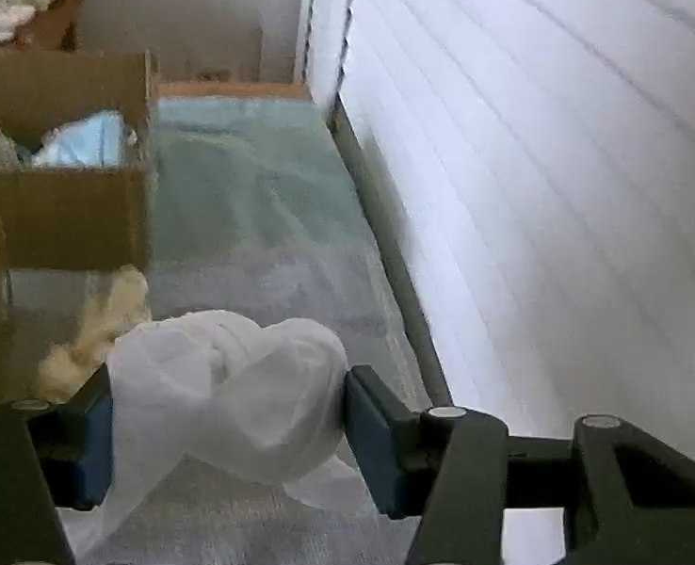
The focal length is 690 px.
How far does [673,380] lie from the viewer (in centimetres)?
16.9

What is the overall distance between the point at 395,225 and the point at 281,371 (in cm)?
28.4

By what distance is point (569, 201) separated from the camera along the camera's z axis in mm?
226

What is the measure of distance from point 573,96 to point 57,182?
0.735 feet

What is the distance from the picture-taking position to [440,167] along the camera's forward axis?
34.9 centimetres

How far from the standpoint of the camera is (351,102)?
21.06 inches

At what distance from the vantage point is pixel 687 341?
0.541ft

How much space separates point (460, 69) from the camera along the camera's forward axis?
1.036 ft

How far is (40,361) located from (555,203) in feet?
0.730

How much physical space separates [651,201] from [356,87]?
368 millimetres

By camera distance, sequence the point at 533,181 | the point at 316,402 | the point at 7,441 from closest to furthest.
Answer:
the point at 7,441
the point at 316,402
the point at 533,181

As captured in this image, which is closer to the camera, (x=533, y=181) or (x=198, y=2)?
(x=533, y=181)

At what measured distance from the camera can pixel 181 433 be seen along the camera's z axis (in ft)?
0.435

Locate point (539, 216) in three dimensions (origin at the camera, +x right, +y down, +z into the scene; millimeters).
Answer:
(69, -23, 246)

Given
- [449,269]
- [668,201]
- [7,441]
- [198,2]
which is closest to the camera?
[7,441]

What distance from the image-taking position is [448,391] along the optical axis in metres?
0.329

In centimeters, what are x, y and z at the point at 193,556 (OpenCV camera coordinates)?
(-5.2, 9.8, 23.2)

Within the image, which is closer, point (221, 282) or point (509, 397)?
point (509, 397)

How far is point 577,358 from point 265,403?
0.120 metres

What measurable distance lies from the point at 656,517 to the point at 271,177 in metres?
0.377

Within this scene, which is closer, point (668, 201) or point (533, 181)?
point (668, 201)

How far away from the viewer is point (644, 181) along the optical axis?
18.3cm

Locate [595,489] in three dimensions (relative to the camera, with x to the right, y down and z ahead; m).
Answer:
(0.030, 0.025, 0.078)
